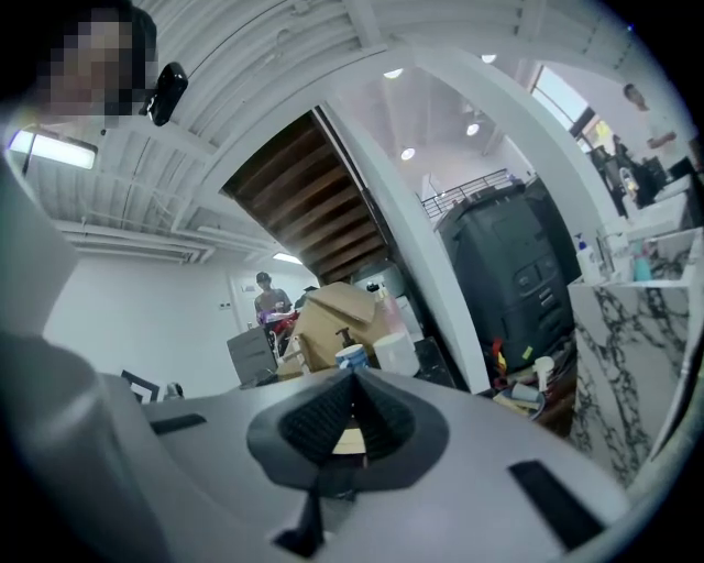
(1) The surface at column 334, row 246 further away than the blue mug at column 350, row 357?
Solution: Yes.
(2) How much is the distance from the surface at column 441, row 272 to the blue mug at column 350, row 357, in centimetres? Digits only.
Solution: 56.6
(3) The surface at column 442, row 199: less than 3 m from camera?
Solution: No.
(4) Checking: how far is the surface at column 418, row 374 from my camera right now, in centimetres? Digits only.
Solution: 31.7
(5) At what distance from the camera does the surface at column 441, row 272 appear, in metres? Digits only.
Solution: 0.696
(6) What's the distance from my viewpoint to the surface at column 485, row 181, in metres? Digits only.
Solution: 4.236
